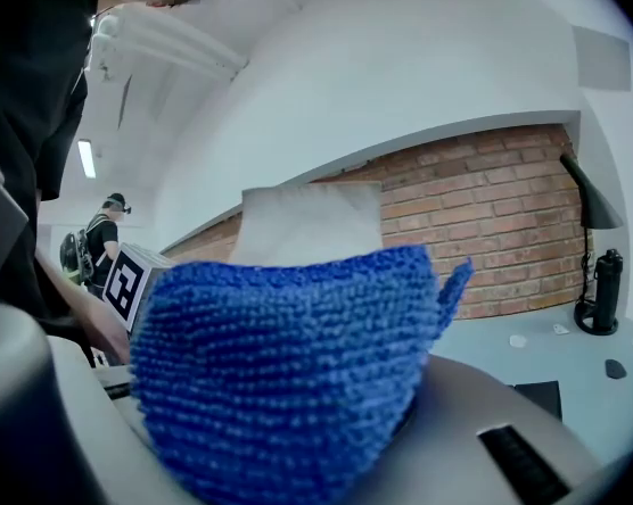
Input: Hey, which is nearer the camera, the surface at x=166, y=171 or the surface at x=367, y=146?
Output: the surface at x=367, y=146
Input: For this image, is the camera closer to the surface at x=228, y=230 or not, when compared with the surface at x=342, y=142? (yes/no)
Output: no
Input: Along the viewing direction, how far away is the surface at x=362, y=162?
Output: 66.2 centimetres
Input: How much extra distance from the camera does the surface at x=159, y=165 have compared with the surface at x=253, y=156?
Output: 87.5 centimetres
